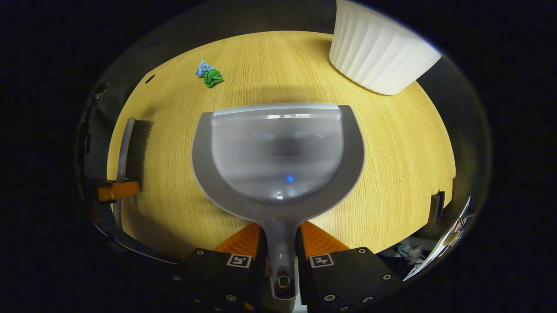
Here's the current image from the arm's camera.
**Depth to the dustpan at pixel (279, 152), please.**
16.2 centimeters

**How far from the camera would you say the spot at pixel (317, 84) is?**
19.0 centimeters

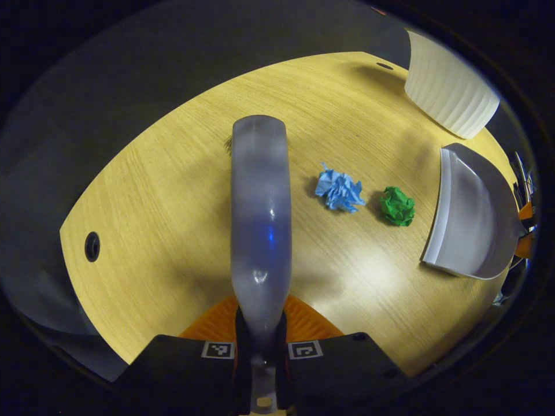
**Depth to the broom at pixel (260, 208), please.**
9.8 centimeters

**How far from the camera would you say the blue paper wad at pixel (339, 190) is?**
17.0 centimeters

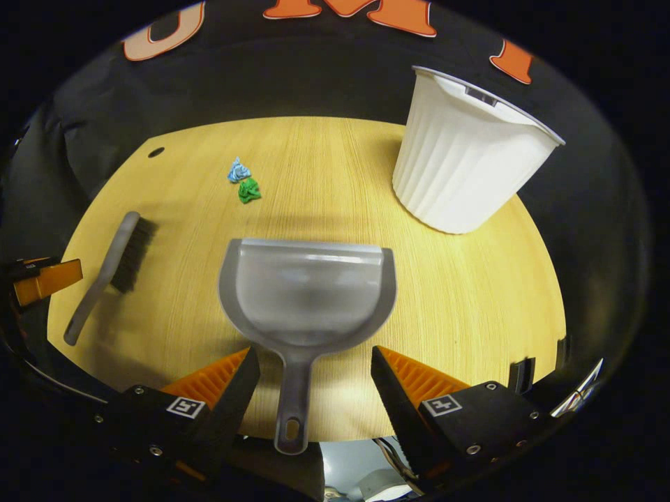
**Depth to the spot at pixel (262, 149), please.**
40.6 centimeters

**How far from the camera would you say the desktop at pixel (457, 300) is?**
25.2 centimeters

